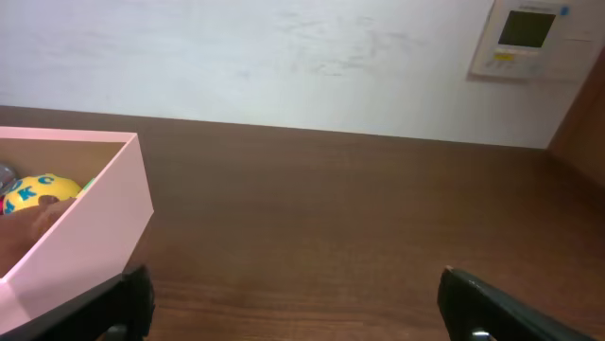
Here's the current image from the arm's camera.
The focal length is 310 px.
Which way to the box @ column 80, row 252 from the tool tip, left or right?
left
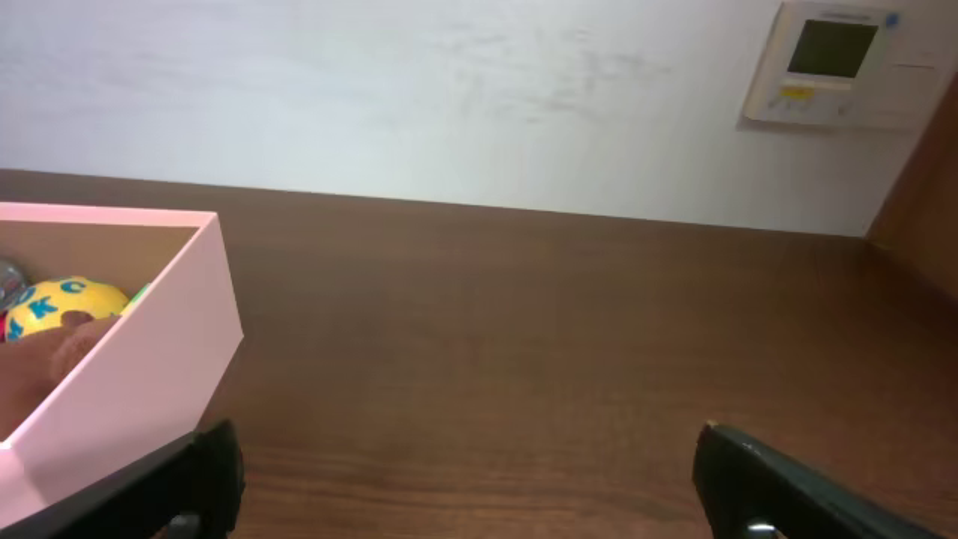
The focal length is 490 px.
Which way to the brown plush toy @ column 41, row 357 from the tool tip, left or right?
left
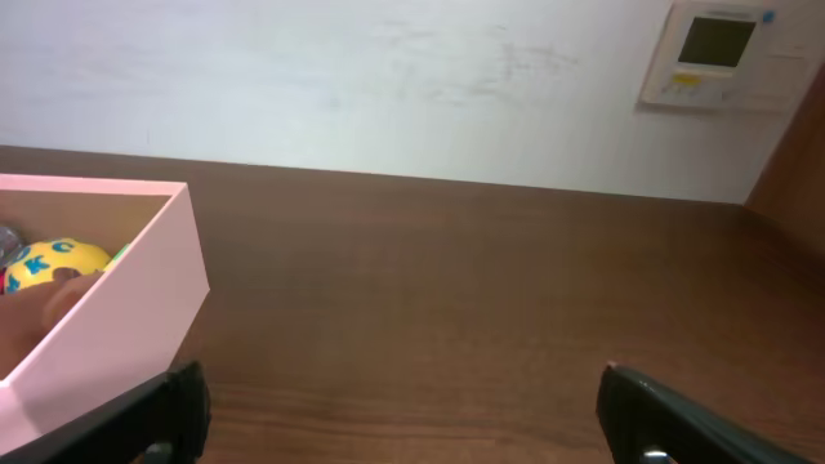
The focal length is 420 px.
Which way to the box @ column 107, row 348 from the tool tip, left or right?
left
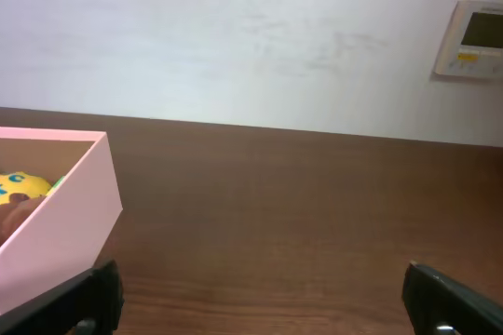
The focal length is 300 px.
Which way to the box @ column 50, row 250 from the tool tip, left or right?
left
